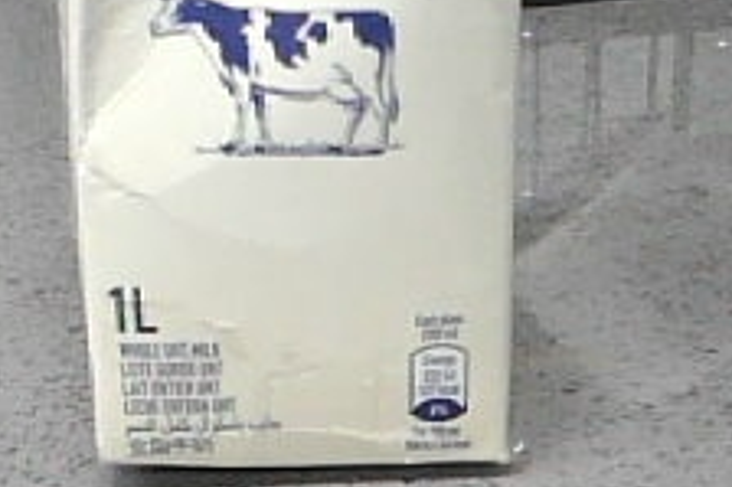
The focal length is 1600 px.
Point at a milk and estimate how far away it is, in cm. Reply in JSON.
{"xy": [282, 135], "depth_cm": 25.8}
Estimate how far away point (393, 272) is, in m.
0.269
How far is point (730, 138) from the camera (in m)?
0.444
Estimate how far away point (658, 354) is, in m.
0.328
